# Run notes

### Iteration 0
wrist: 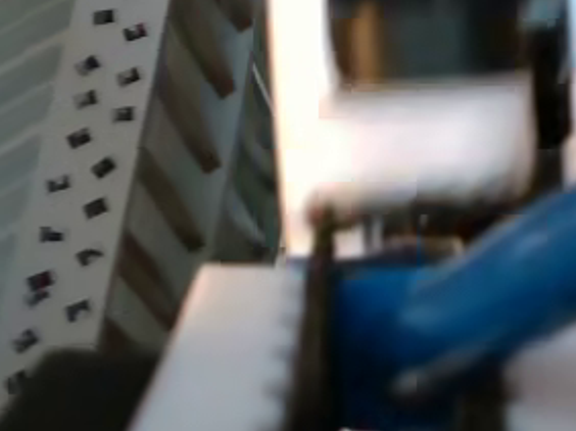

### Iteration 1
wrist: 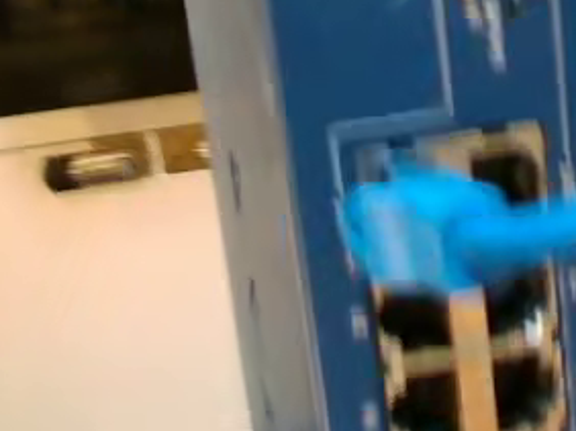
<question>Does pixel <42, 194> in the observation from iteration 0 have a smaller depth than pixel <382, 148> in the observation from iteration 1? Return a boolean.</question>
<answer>false</answer>
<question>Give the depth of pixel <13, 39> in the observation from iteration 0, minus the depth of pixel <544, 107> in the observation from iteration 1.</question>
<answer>307 cm</answer>
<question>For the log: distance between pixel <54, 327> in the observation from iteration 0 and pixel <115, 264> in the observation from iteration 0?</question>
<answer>about 20 cm</answer>
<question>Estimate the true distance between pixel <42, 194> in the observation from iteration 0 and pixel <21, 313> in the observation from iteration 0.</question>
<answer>about 28 cm</answer>
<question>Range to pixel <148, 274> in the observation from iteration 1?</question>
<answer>about 274 cm</answer>
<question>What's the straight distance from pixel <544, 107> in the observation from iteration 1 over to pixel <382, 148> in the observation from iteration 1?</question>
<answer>about 2 cm</answer>
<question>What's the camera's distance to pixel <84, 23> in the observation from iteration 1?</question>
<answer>about 266 cm</answer>
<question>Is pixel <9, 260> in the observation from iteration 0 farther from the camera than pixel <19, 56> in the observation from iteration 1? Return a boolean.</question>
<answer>true</answer>
